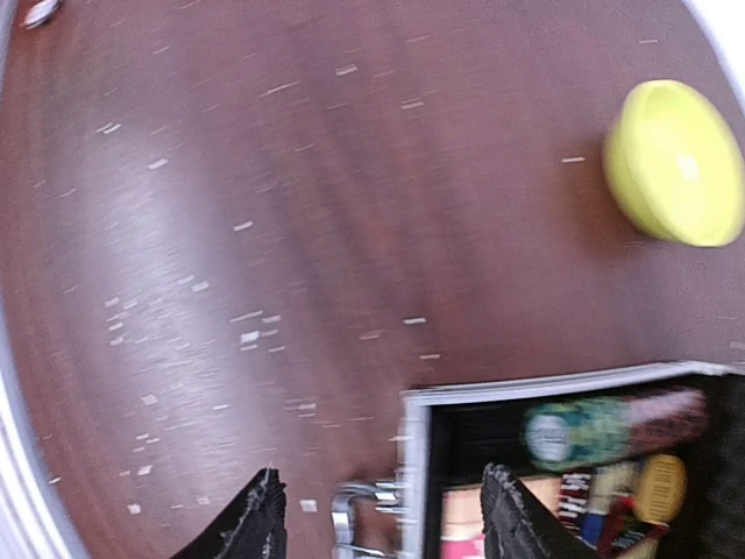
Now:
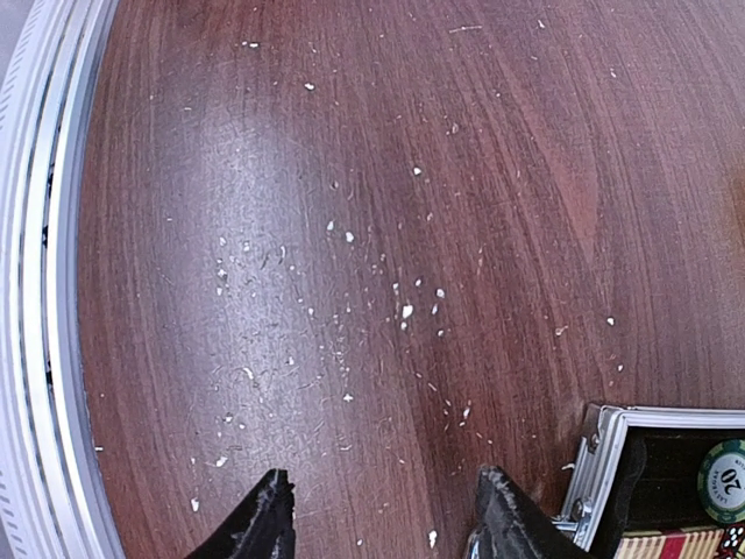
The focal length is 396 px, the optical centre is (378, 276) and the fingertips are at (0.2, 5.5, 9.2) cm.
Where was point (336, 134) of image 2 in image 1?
[183, 205]
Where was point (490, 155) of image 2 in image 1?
[299, 203]
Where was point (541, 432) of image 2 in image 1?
[373, 414]
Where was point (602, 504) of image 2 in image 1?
[421, 467]
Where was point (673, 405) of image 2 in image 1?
[487, 380]
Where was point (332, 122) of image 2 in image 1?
[179, 195]
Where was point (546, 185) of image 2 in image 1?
[348, 219]
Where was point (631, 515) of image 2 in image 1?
[455, 472]
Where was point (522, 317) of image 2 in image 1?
[341, 328]
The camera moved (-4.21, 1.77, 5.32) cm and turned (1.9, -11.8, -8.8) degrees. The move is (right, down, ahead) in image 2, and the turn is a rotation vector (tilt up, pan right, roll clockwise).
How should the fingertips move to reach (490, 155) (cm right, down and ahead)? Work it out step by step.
In image 1: (299, 203)
Lens distortion: too large to triangulate
Estimated depth ≈ 16.8 cm
Right of the camera ≈ 5.1 cm
Down from the camera ≈ -5.5 cm
Offset = (right, down, depth) − fingertips = (5.1, -5.5, 16.8) − (0.2, 5.5, 9.2) = (4.9, -11.0, 7.6) cm
Between the fingers? no
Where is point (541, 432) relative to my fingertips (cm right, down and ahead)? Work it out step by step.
In image 1: (373, 414)
Lens distortion: too large to triangulate
Estimated depth ≈ 15.1 cm
Right of the camera ≈ 7.0 cm
Down from the camera ≈ 6.7 cm
Offset = (right, down, depth) − fingertips = (7.0, 6.7, 15.1) − (0.2, 5.5, 9.2) = (6.8, 1.2, 5.9) cm
Between the fingers? no
